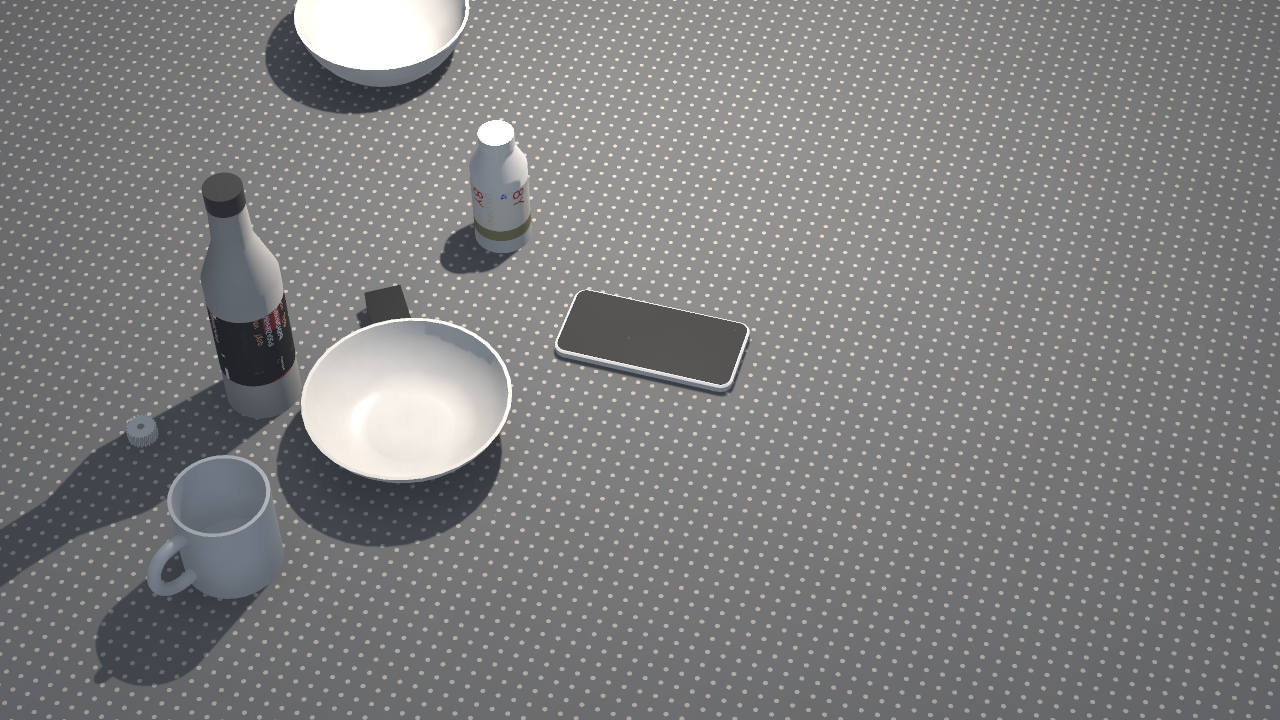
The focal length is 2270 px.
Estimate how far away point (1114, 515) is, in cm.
174.5
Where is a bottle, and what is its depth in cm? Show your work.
Location: (500, 190)
Edges: (471, 188), (528, 184)
Apparent span = √((528 - 471)² + (188 - 184)²) = 57 px
Real span ≈ 4.7 cm
Depth = focal length · real span / apparent span = 2270 · 4.7 / 57 = 187.2 cm
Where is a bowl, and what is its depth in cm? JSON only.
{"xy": [380, 36], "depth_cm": 210.4}
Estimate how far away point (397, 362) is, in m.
1.83
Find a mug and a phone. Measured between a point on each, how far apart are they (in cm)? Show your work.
Mug: pixel (221, 509), depth ≈ 173.2 cm
Phone: pixel (653, 340), depth ≈ 185.3 cm
Gap in the image plane ≈ 35.5 cm
Depth gap = 185.3 - 173.2 = 12.1 cm
Total distance = √(gap in the image plane² + depth gap²) = √(35.5² + 12.1²) = 37.5 cm
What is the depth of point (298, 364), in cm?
185.0
